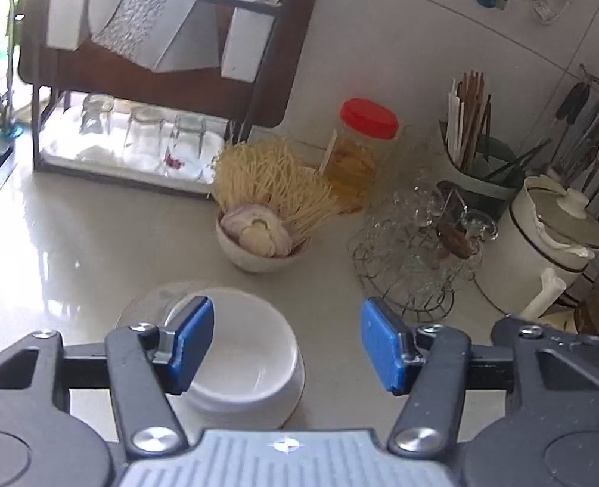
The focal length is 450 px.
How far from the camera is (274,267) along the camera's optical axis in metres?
0.523

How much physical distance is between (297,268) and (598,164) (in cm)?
57.4

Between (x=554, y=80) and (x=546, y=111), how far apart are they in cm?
6.3

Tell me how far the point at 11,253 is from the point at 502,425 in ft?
1.736

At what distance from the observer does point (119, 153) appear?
610mm

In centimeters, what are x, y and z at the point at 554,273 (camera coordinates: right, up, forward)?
(37.6, -5.1, 58.7)

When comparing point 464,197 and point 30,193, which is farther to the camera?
point 464,197

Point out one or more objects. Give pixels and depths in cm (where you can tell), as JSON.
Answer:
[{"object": "white bowl", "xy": [245, 360]}, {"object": "tabletop", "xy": [81, 235], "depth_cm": 50.4}]

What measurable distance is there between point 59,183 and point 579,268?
0.763 m

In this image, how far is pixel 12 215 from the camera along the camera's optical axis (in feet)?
1.577

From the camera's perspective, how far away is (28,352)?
8.2 cm

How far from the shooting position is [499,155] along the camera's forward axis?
2.384ft

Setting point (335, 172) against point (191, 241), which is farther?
point (335, 172)

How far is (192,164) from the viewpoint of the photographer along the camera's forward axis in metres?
0.631

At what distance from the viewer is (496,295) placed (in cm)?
67.1

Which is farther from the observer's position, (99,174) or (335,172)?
(335,172)

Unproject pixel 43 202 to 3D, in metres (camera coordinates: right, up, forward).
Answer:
(-0.333, 0.048, 0.516)

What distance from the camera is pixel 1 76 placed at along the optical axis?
1.939 feet
